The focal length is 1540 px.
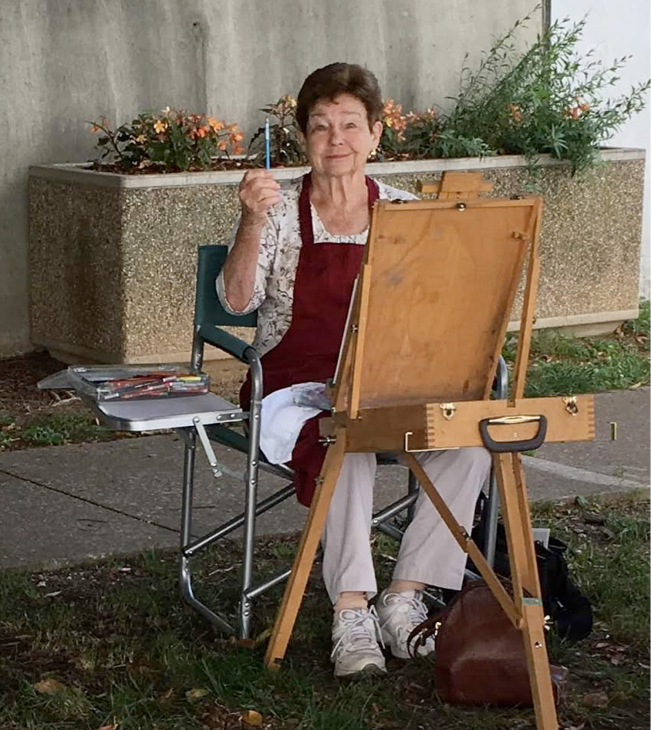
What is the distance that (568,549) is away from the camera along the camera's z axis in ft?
14.9

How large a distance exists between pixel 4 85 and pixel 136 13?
27.5 inches

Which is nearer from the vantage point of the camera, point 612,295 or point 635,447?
point 635,447

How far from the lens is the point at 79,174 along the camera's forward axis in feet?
21.2

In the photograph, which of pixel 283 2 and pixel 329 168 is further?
pixel 283 2

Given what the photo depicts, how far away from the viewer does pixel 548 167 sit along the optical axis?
24.5ft

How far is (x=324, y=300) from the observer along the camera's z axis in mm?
3928

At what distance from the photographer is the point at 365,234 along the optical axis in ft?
13.2

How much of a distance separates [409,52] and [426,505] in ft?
14.7

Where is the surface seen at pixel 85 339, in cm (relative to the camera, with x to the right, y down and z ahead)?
(-103, -11, 662)

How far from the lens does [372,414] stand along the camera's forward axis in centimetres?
335

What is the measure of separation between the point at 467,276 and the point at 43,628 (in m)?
1.42

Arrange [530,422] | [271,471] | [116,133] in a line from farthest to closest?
[116,133]
[271,471]
[530,422]

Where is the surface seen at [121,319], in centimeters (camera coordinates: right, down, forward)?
(-84, -19, 634)

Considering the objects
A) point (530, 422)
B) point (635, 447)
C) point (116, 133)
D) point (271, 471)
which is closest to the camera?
point (530, 422)

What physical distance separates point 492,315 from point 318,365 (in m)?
0.60

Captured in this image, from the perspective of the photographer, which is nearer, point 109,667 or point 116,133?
point 109,667

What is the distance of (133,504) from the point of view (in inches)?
194

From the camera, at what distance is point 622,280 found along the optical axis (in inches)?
308

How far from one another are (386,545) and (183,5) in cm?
343

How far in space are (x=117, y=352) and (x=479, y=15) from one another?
2.87 meters

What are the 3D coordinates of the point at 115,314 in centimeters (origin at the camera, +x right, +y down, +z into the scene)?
(-87, -21, 638)

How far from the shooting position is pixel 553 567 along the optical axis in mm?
3865
